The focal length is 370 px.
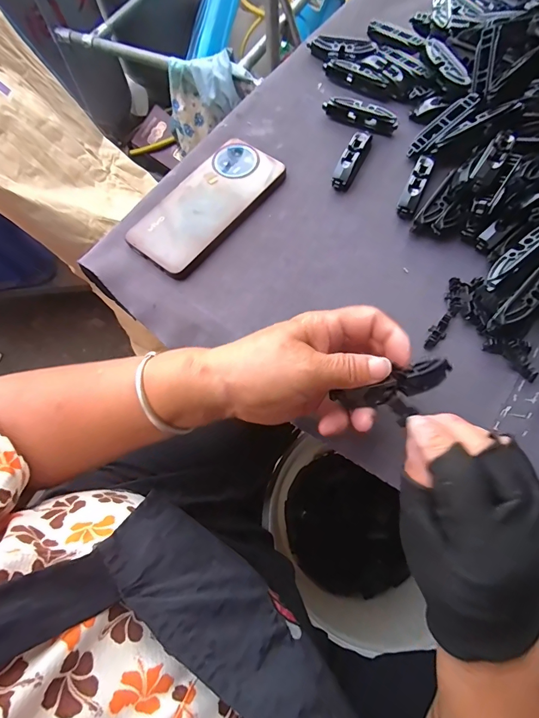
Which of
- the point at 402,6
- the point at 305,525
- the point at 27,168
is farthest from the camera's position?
the point at 305,525

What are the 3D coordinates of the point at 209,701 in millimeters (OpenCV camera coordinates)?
(-31, 178, 194)

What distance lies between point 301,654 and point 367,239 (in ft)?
1.10

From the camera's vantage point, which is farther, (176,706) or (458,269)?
(458,269)

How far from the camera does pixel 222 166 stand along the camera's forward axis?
392mm

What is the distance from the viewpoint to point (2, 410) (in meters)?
0.25

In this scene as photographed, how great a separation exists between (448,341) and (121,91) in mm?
1319

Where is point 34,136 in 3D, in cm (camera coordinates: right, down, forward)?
(-38.5, -36.4, 61.3)

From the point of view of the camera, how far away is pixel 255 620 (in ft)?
0.76

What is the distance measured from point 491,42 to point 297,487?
2.244 feet

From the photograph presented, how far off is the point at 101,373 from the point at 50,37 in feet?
3.60

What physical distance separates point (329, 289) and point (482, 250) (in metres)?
0.14

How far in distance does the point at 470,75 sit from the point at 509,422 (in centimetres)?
35.0

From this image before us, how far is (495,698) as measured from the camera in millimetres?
194

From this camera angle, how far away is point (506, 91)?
355 mm

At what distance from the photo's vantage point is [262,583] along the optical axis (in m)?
0.26

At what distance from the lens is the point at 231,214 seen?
0.37m

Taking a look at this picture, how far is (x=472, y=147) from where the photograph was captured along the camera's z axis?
36.9 centimetres

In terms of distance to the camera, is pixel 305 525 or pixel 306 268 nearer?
pixel 306 268

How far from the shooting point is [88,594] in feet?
0.59

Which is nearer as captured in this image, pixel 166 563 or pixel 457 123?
pixel 166 563

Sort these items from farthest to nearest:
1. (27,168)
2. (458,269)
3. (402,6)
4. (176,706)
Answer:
(27,168) > (402,6) > (458,269) > (176,706)

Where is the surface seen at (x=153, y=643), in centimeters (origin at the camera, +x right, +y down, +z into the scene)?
(-6.1, 15.1, 19.8)
